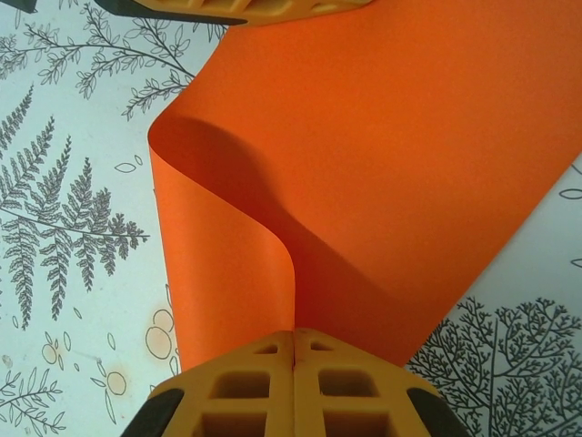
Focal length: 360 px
### Let me know how far beyond the surface at (x=465, y=201) the surface at (x=75, y=195) sits along the viewing direction. Measure in centimeters. Roughly is fine.
5 cm

### Find the depth of the surface at (x=246, y=270). Measure in centimeters. Roughly is fine.
10 cm

### Could you estimate how far the surface at (x=85, y=284) is from the camera, in centimeters? Roughly is fine.
13 cm

### Between the surface at (x=489, y=228) and the surface at (x=75, y=195), what's the distance, in centimeters? Roughly is fine.
14 cm

### camera to the surface at (x=52, y=360) distance pls
Measure in centimeters. Roughly is fine.
13 cm

### Tell me by how much the surface at (x=135, y=40) is farther from the camera than the surface at (x=489, y=228). Measure in centimeters. Roughly is fine.
4 cm

